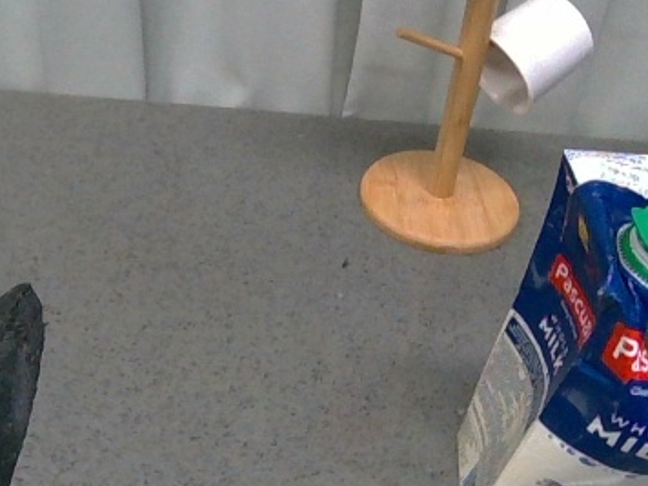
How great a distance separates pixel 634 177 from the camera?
0.964ft

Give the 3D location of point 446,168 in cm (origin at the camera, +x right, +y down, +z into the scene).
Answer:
(9.7, -6.0, 58.5)

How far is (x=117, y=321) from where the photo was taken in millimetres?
473

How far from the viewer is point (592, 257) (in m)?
0.283

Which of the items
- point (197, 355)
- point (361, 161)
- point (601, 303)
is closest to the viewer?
point (601, 303)

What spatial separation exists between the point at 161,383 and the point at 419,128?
385mm

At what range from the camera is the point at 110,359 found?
448mm

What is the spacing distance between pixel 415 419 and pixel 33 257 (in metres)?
0.288

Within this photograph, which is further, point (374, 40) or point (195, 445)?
point (374, 40)

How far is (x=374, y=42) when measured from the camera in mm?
660

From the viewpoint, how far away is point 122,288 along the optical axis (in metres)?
0.498

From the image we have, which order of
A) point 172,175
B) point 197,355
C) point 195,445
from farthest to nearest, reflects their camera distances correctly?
point 172,175 > point 197,355 > point 195,445

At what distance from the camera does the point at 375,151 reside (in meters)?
0.669

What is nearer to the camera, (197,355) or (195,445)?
(195,445)

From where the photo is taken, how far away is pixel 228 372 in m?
0.451

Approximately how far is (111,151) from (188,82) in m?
0.120

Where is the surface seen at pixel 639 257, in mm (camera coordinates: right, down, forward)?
(113, 5, 270)

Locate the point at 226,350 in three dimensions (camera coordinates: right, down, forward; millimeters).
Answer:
(-62, 68, 466)

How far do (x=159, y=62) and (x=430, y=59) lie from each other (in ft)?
0.858

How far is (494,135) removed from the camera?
0.715 meters

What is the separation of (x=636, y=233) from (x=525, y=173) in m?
0.400

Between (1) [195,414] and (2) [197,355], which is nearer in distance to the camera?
(1) [195,414]

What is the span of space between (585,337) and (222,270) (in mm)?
291
